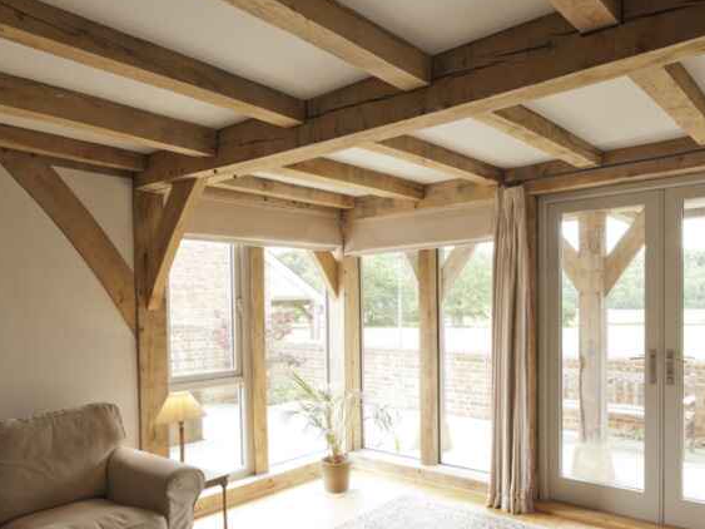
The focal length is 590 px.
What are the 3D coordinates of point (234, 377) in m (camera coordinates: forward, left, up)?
(4.68, 0.92, -0.90)

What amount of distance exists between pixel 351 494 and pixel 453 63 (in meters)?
3.49

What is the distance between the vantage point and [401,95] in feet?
7.69

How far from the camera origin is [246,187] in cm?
411

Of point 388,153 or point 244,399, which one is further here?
point 244,399

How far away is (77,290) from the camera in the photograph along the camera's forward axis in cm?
360

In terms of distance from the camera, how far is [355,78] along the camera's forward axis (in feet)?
8.12

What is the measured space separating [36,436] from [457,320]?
304cm

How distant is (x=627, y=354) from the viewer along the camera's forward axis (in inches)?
147

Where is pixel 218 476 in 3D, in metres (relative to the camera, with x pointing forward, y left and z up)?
(3.53, 0.80, -1.27)

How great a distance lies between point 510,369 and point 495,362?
123 millimetres

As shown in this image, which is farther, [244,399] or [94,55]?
[244,399]

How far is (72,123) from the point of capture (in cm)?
265

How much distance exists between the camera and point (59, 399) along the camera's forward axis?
3487 mm

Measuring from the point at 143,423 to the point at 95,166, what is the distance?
163 centimetres

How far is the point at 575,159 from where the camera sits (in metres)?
3.42

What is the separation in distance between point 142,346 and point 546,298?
2.75 m

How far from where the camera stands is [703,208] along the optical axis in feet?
11.4

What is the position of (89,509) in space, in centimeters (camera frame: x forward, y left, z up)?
(292, 128, -120)

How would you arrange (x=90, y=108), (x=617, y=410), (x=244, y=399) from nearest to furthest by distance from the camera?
(x=90, y=108)
(x=617, y=410)
(x=244, y=399)

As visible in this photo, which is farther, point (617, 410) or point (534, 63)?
point (617, 410)

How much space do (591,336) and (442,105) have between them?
7.87 ft

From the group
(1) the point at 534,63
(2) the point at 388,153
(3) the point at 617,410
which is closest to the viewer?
(1) the point at 534,63
